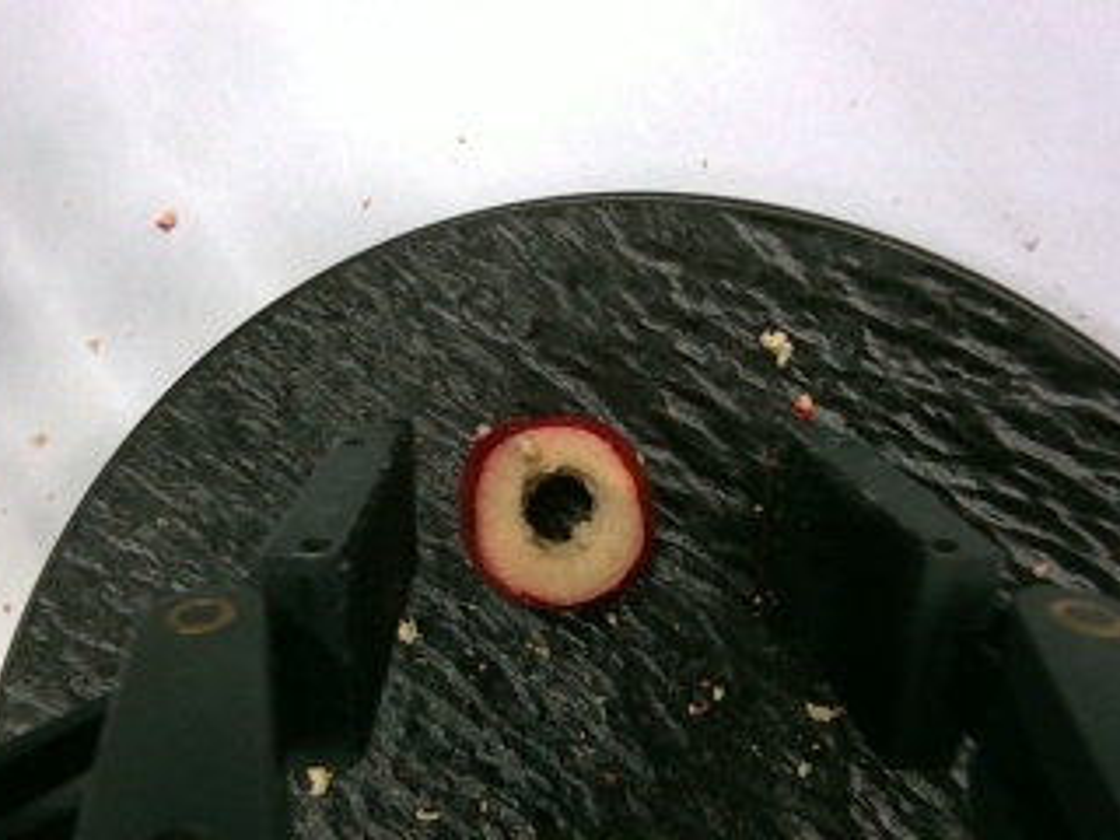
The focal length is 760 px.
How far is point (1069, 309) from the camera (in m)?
0.13
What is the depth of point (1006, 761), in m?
0.06
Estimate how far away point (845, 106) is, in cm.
14.2
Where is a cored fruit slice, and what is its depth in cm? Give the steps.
Pixel: (558, 509)
Endpoints: (460, 512), (652, 512)
Size in pixels = 652 - 460 = 192 px
Real size ~ 2.8 cm
Distance from the camera = focal length * real size / size in pixels = 760 * 2.8 / 192 = 11.1 cm
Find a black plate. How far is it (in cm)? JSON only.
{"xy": [922, 383], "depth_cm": 11.3}
